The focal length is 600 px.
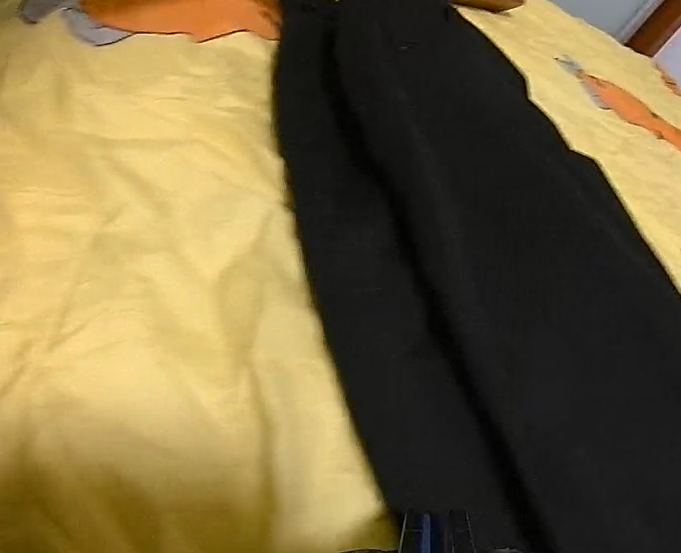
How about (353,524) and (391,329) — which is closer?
(353,524)

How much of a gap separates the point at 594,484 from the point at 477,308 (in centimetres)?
7.8

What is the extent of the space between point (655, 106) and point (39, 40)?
0.691 meters

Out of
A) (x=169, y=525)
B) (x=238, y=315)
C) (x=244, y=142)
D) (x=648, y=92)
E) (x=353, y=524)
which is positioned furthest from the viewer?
(x=648, y=92)

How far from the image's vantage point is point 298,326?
0.198 metres

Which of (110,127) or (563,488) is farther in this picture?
(110,127)

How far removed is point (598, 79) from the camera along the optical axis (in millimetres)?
608

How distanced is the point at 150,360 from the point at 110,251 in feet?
0.137

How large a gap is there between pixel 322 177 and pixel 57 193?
10.8 cm

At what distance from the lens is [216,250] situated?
20.3 cm

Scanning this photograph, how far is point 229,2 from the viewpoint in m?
0.332

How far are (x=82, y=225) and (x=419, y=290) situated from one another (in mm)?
125

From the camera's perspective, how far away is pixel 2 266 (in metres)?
0.167

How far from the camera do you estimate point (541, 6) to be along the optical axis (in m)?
0.709

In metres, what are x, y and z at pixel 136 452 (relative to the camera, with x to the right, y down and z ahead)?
(-0.054, 0.043, 0.147)

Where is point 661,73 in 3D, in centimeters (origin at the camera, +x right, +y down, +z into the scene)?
(50.7, -36.1, 86.5)

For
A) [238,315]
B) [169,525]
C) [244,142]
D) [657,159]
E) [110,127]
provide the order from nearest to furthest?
[169,525]
[238,315]
[110,127]
[244,142]
[657,159]

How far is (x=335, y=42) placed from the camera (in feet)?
1.088

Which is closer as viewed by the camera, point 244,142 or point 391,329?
point 391,329

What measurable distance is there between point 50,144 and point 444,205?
0.160 meters

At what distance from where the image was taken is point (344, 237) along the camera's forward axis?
232 mm

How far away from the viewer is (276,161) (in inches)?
9.85

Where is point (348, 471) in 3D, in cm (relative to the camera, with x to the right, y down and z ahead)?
(0.2, 5.6, 17.0)
